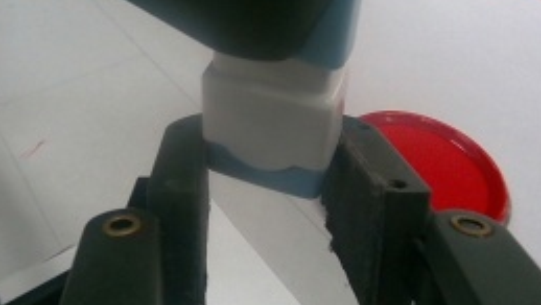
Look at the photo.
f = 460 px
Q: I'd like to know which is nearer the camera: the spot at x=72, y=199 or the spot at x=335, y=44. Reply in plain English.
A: The spot at x=335, y=44 is closest.
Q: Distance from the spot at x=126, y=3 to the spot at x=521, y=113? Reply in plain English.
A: roughly 25.4 centimeters
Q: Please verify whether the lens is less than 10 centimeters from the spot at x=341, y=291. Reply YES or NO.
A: NO
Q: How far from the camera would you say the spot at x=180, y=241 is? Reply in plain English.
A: Approximately 7.3 centimeters.
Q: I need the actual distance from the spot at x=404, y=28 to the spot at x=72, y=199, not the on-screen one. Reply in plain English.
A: Straight line: 24.1 centimeters.
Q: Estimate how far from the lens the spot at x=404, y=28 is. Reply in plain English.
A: 31.5 centimeters or so.
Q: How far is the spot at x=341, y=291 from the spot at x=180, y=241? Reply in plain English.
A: Close to 11.9 centimeters.
